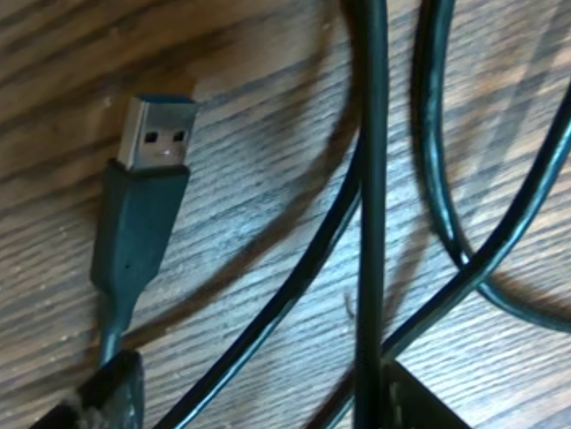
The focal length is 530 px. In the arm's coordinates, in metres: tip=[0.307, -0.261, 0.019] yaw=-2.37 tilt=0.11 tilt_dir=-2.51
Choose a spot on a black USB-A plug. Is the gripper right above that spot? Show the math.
Black USB-A plug: pixel (146, 172)
Going straight down, the gripper lands at: (248, 291)
Error right in the image ≈ -0.019 m
Error up in the image ≈ 0.035 m
Image right, in the arm's axes = (cos(yaw), sin(yaw)) = (cos(-2.37), sin(-2.37)) = (-0.717, -0.697)
Image up, in the arm's axes = (-sin(yaw), cos(yaw)) = (0.697, -0.717)
Move = error right × image right + error up × image up = -0.019 × (-0.717, -0.697) + 0.035 × (0.697, -0.717) = (0.038, -0.012) m
Target = tip + move = (0.307, -0.261) + (0.038, -0.012) = (0.345, -0.273) m
Length of the move = √(0.038² + (-0.012)²) = 0.040 m
Lined up (within 0.02 m)? 0.040 ≥ 0.02, so no
